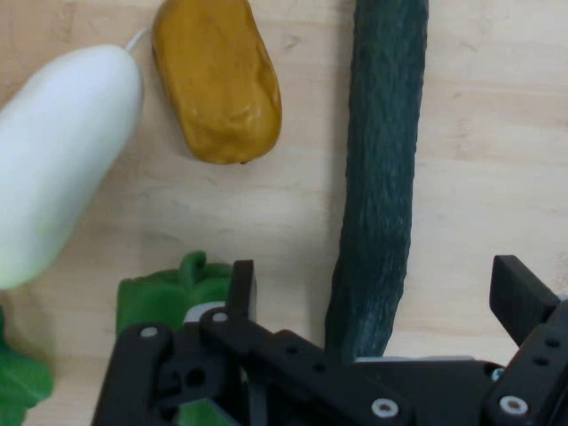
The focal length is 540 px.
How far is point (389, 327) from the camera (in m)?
0.279
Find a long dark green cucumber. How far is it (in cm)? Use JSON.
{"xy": [389, 48], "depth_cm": 26.8}
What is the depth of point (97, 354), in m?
0.287
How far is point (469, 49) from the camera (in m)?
0.311
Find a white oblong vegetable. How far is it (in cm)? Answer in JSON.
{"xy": [69, 122], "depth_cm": 24.6}
